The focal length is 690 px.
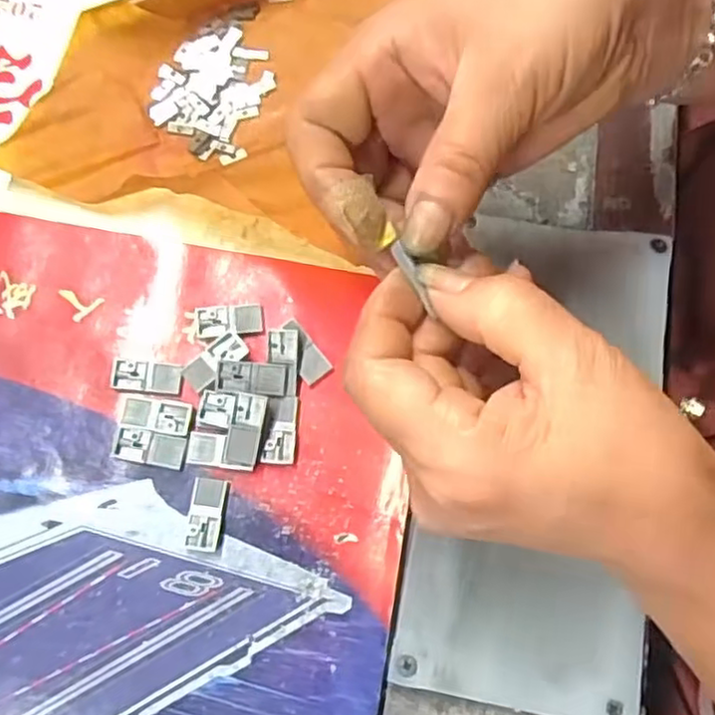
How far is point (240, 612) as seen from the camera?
0.27 metres

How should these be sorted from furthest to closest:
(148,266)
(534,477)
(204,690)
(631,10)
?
(148,266) > (204,690) > (631,10) > (534,477)

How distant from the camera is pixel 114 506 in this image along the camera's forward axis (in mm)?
278

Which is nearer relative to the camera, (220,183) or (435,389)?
(435,389)

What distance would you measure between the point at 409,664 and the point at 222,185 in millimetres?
203

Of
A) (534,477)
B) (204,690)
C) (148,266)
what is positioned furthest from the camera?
(148,266)

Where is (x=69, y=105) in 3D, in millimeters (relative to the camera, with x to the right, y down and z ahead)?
(-134, -117, 319)

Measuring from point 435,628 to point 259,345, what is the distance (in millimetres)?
134

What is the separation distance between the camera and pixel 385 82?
0.712ft

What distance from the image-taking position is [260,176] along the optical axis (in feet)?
0.95

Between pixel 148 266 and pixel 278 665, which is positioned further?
pixel 148 266

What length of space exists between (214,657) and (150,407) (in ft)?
0.33

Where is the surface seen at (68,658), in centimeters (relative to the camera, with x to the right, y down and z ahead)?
(-11.0, 11.5, 26.2)

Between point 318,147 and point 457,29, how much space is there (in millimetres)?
55

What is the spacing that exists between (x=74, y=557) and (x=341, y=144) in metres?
0.19

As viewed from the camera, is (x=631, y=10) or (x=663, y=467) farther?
(x=631, y=10)

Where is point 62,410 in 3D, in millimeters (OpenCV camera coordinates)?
(-123, 22, 286)

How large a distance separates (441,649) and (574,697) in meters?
0.05

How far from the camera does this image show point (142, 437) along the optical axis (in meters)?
0.28

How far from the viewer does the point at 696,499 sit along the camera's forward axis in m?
0.18

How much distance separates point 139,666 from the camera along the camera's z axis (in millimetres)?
262

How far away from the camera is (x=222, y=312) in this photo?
0.29 m

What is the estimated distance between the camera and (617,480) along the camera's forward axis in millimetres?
178
